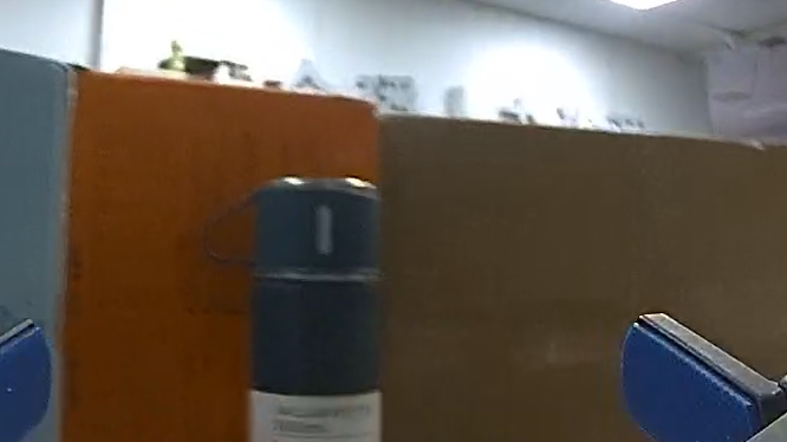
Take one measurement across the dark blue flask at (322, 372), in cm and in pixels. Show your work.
True size ≈ 6.4 cm
Edge pixels: (251, 372), (381, 372)
Size in pixels = 381 - 251 = 130 px
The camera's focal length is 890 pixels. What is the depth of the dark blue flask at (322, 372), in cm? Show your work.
Depth = focal length * true size / size in pixels = 890 * 6.4 / 130 = 43.8 cm
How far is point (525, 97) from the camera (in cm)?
532.1
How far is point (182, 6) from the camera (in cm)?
429.8
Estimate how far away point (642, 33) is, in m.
5.740
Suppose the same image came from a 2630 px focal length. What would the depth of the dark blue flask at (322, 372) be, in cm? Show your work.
Depth = focal length * true size / size in pixels = 2630 * 6.4 / 130 = 129.5 cm
